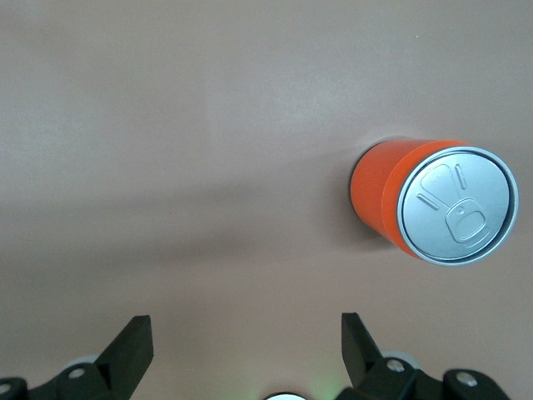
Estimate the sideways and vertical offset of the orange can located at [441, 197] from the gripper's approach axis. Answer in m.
0.243 right; 0.034 up
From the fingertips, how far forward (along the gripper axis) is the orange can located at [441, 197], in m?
0.264
